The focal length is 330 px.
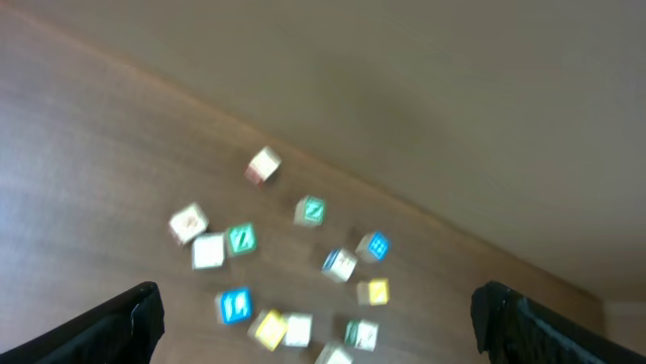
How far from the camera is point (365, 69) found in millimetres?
340

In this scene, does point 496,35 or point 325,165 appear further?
point 325,165

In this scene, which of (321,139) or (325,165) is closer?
(321,139)

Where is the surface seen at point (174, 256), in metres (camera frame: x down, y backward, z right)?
(0.084, -0.374, -0.172)

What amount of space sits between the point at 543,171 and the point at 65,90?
59.2cm

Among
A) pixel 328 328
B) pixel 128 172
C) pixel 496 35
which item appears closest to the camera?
pixel 496 35

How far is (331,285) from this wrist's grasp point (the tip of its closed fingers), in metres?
0.379

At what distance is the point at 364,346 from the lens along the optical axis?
1.379 feet

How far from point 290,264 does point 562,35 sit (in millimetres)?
374

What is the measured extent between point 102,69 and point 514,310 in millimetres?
481

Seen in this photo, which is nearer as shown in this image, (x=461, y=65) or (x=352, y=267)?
(x=461, y=65)

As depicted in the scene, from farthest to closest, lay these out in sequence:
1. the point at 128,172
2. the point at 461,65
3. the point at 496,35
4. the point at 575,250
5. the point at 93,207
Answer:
1. the point at 575,250
2. the point at 128,172
3. the point at 93,207
4. the point at 461,65
5. the point at 496,35

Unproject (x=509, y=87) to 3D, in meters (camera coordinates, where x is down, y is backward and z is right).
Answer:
(-0.094, -0.321, 0.183)

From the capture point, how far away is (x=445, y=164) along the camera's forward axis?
1.496 feet

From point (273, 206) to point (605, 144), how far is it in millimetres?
399

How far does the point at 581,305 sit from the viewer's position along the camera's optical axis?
0.744m

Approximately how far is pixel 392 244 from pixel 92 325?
0.495 meters

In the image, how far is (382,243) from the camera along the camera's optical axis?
0.481m

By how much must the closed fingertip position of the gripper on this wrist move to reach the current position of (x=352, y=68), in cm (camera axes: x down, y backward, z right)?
(-15.4, -24.9, 3.1)

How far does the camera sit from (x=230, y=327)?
380 mm

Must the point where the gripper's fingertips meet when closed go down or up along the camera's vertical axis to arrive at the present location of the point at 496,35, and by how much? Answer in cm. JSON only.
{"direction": "up", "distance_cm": 15.9}

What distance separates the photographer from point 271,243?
1.423 feet

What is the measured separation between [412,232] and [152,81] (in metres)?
0.452

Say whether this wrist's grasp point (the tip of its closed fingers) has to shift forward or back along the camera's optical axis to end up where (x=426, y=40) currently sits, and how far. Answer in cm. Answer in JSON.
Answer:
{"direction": "forward", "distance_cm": 20.1}

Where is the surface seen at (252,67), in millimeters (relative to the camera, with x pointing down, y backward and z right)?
(-132, -375, -81)

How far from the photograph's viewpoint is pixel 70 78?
14.86 inches

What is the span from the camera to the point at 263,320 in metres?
0.372
